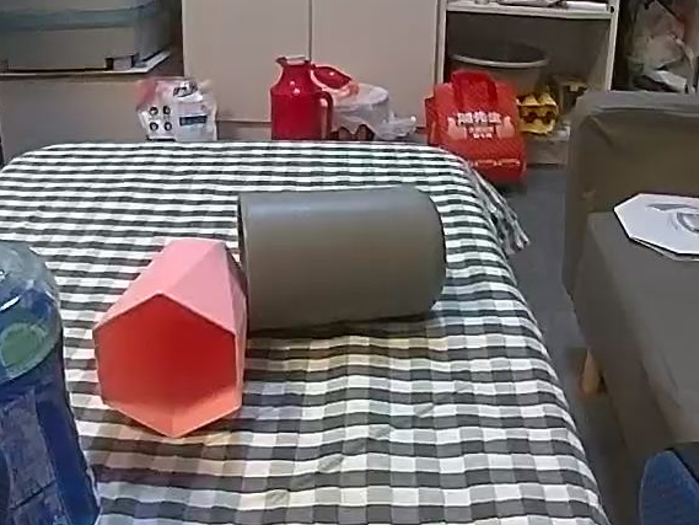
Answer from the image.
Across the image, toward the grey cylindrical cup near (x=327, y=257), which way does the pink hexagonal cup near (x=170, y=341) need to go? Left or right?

right

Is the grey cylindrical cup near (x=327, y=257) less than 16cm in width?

yes

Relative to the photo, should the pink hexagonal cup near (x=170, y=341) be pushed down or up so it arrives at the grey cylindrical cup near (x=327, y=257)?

up

